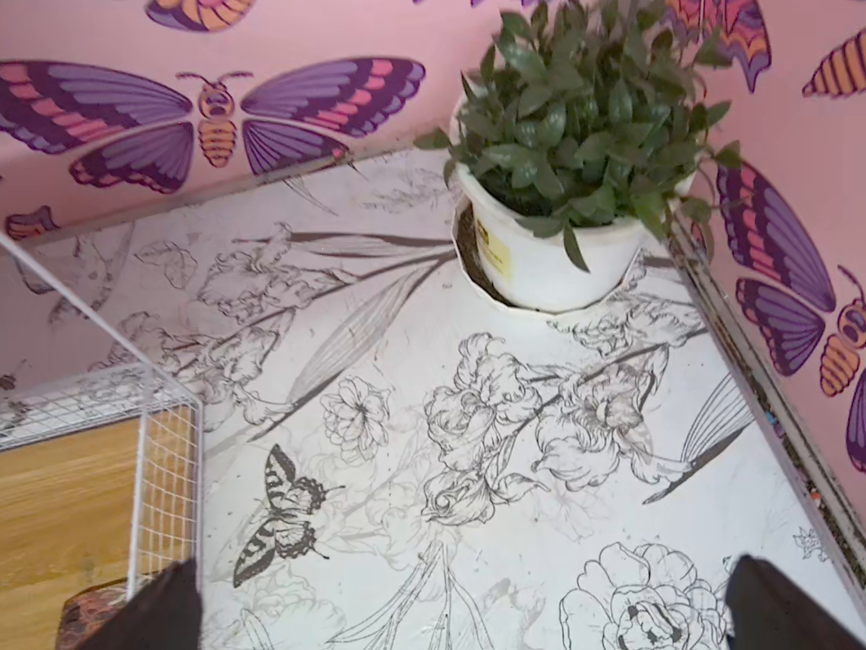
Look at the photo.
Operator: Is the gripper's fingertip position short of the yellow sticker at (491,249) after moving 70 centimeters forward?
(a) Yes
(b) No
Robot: b
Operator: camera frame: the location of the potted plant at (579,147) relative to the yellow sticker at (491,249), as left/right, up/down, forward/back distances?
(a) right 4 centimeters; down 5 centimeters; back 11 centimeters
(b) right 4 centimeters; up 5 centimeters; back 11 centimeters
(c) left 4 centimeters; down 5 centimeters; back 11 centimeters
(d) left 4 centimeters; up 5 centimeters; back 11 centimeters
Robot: b
